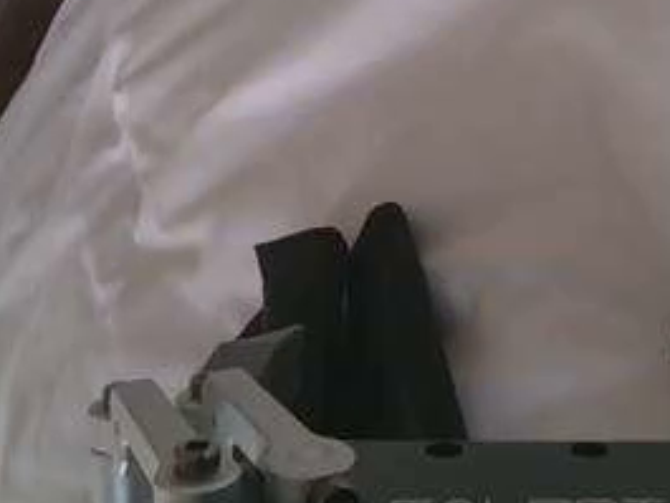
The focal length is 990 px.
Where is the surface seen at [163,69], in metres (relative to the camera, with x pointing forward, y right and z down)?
(0.629, -0.107, -0.115)

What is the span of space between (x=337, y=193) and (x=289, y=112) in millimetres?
73

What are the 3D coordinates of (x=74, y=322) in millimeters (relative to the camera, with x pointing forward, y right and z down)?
(604, -150, 39)

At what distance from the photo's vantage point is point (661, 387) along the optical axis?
0.215m

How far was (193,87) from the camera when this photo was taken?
22.44 inches

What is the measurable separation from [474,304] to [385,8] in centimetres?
15.9

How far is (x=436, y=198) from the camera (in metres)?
0.315

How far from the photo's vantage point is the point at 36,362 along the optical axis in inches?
25.12

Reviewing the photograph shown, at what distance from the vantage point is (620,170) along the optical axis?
0.244 metres

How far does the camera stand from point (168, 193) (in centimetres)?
53.3

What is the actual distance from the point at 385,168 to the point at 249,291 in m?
0.096

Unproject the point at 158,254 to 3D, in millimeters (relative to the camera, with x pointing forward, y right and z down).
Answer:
(523, -89, 0)

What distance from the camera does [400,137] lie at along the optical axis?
0.348 meters

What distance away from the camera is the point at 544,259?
0.846 ft

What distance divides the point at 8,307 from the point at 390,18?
52.7 cm

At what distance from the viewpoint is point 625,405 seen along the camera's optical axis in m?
0.221

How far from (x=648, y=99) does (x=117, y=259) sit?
391mm
